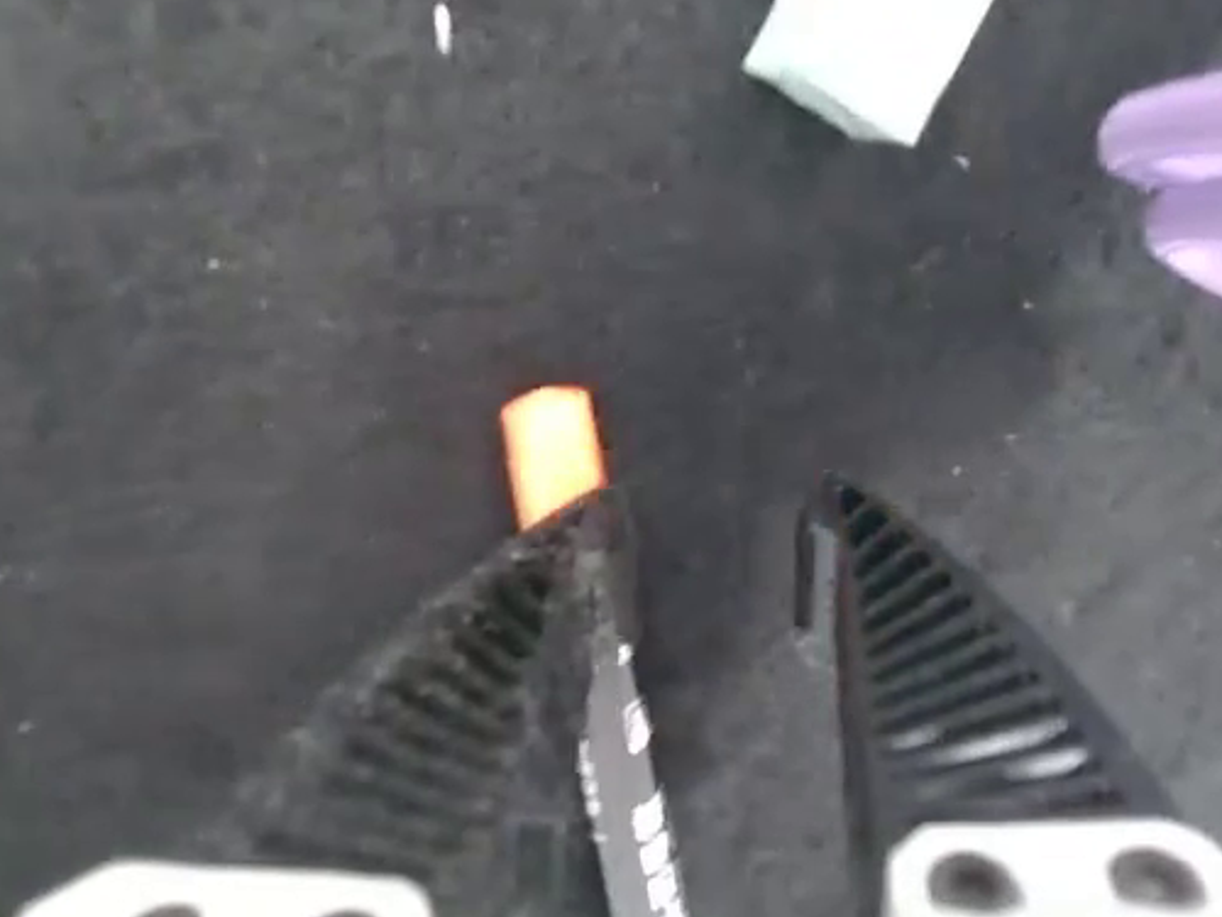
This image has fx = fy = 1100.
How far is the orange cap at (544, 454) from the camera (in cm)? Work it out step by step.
True size ~ 1.0 cm
Edge pixels: (508, 462), (599, 444)
Size in the image = sqrt((599 - 508)**2 + (462 - 444)**2) = 93 px
Depth = focal length * true size / size in the image = 1100 * 1.0 / 93 = 11.8 cm
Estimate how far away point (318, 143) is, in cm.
11.4
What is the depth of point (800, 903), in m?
0.16
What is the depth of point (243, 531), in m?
0.12
